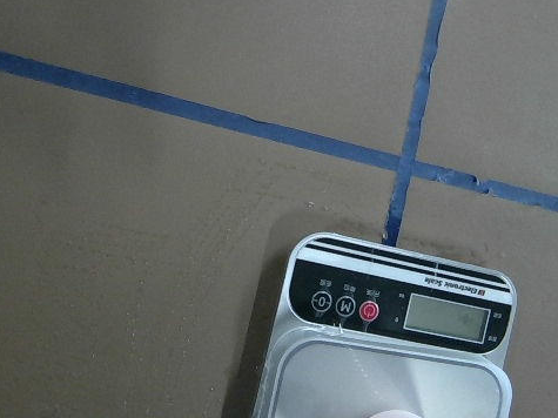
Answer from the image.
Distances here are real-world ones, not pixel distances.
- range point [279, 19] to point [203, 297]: 6.6 inches
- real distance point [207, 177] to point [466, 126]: 6.6 inches
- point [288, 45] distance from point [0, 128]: 6.5 inches
